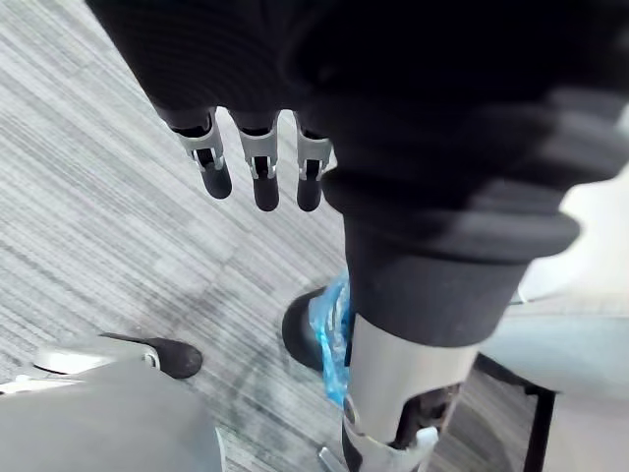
Pixel (250, 80) sits 7 cm from the camera.
Of pixel (237, 199) and pixel (364, 334), the more distant from the viewpoint is pixel (237, 199).
The camera is separated from pixel (95, 456) by 15 cm.
Pixel (285, 438) sits 61 cm from the camera.
Pixel (250, 80) and pixel (364, 334) are 7 cm apart.
The actual distance between pixel (285, 438) and pixel (312, 441) is close to 6 cm.
